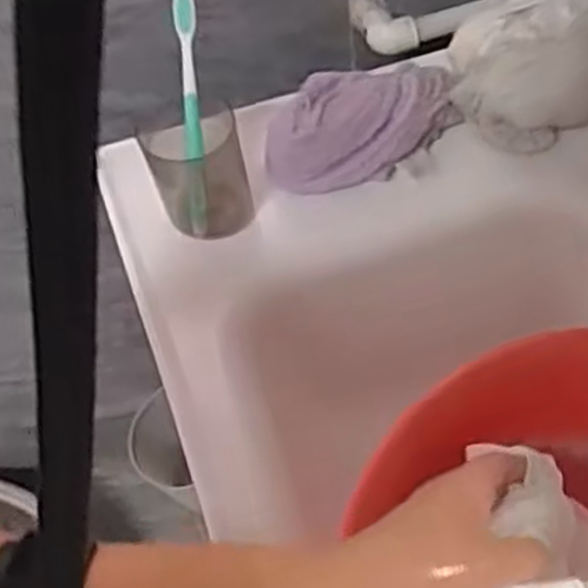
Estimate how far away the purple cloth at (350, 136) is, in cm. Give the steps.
Edges: (264, 165), (460, 115)
Real span ~ 17.2 cm
Apparent span = sqrt((460 - 264)**2 + (165 - 115)**2) = 202 px
Focal length ~ 890 px
Distance from the camera = focal length * real span / apparent span = 890 * 17.2 / 202 = 75.8 cm
